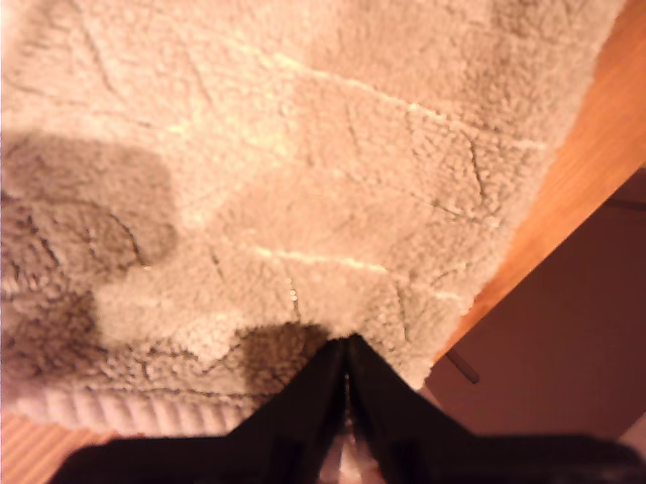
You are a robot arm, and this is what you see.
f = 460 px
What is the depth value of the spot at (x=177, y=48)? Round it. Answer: roughly 0.10 metres
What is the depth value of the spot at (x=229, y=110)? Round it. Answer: roughly 0.11 metres
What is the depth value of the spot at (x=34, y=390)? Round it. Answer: roughly 0.11 metres
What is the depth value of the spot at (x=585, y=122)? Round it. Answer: roughly 0.14 metres
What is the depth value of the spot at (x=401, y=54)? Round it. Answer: roughly 0.11 metres
